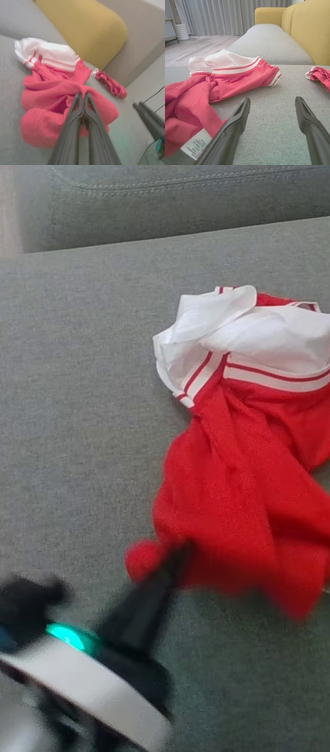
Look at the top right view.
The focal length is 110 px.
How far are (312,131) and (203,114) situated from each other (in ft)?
0.48

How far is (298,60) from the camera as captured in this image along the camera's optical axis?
56.3cm

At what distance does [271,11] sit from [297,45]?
6.722 ft

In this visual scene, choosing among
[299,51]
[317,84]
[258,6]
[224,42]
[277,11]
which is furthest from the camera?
[258,6]

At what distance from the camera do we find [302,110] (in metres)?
0.08

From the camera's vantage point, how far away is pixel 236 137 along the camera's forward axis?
7.5 centimetres

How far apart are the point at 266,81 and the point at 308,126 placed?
19.7 centimetres

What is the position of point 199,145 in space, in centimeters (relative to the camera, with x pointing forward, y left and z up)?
(14.9, 6.0, -8.0)

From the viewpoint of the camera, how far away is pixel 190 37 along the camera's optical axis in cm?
355.7

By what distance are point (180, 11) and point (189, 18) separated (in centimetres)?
37.9

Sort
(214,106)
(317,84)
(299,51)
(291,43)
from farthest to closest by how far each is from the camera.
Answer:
(291,43) > (299,51) > (317,84) > (214,106)

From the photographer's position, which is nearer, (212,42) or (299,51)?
(299,51)

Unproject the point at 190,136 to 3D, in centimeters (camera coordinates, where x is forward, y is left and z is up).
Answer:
(15.8, 7.3, -7.1)

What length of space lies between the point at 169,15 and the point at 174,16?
0.10 meters

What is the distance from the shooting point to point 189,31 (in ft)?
12.46

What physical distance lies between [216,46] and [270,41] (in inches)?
71.63

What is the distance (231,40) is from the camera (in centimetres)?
295.4

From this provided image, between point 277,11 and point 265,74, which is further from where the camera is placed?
point 277,11

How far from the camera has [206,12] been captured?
137.67 inches

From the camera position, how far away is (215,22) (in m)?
3.59

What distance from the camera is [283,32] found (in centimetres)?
123.0

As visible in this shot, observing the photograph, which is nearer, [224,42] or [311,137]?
[311,137]

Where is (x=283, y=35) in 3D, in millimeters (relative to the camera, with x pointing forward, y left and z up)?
(1067, -343, 449)
